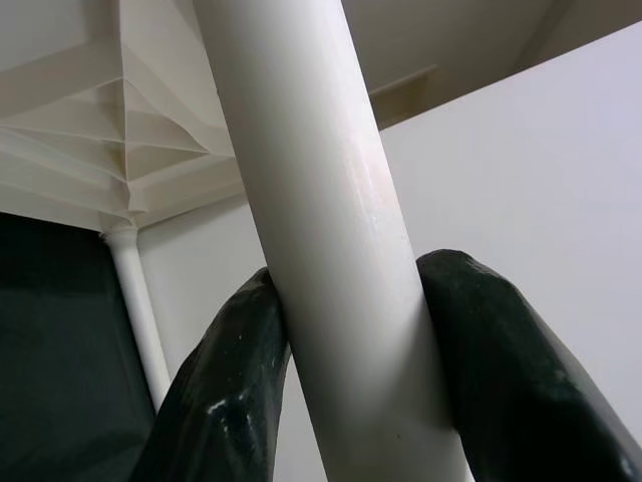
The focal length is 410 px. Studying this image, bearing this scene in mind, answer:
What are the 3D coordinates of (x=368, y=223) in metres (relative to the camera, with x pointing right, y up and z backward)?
(0.009, 0.002, -0.076)

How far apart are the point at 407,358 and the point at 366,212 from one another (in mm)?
28

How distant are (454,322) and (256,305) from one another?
35mm

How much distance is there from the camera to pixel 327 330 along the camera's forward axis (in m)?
0.07

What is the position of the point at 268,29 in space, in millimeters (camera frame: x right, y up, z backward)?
(-10, 38, -76)

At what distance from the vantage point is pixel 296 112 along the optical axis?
76 mm

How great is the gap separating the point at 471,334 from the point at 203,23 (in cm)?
7.7

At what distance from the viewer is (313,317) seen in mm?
76

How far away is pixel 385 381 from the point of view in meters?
0.07

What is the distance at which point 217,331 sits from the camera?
0.07 meters

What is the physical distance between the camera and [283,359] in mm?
80

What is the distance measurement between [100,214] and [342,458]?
538 mm

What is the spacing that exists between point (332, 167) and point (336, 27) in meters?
0.03

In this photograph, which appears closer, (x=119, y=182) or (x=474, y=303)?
(x=474, y=303)

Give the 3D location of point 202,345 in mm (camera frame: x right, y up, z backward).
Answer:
(-20, -18, -67)

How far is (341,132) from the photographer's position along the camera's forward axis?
7.7 cm

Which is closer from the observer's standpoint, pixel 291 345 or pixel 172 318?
pixel 291 345

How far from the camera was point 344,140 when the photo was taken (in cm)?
7.7

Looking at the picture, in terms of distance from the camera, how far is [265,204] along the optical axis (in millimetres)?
80

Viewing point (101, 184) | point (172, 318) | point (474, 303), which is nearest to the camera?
point (474, 303)

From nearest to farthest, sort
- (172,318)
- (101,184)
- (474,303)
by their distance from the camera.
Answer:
(474,303)
(101,184)
(172,318)

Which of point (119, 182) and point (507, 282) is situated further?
point (119, 182)

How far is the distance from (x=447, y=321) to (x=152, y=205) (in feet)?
1.77
